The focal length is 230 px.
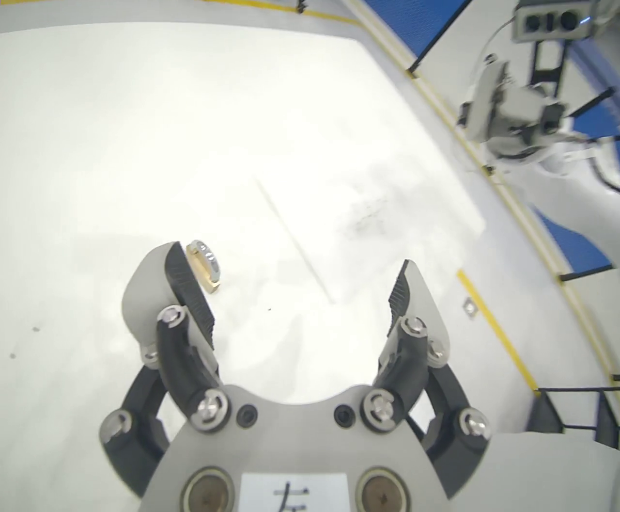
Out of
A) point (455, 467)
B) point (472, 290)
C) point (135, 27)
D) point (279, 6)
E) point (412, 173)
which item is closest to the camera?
point (455, 467)

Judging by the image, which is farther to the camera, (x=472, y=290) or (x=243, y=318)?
(x=472, y=290)

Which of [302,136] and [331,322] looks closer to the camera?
[331,322]

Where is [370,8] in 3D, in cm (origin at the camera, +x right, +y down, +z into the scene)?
(77.6, -274.9, 237.3)

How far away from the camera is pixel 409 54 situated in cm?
241.7

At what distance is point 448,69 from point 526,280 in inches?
90.03

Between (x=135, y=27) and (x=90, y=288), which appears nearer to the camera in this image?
(x=90, y=288)

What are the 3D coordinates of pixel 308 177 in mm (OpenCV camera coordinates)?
(11, -114, 335)

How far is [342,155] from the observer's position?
38.8 cm

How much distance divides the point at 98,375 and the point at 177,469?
0.184 m

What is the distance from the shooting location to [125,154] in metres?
0.230

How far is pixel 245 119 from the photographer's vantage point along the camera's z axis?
318 mm

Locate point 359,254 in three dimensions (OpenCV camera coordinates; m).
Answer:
(0.083, -0.003, 0.331)

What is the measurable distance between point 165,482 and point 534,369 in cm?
272.9

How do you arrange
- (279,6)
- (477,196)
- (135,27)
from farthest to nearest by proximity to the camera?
1. (477,196)
2. (279,6)
3. (135,27)

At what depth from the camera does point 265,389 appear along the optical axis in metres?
0.223

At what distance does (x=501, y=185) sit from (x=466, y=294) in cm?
167.3

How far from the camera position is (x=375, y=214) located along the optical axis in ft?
1.232

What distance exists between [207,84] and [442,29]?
3142 millimetres

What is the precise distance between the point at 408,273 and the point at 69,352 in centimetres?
24.6

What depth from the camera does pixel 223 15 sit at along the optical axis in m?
1.474

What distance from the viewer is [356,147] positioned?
1.358 ft

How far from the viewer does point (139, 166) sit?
23.3 cm
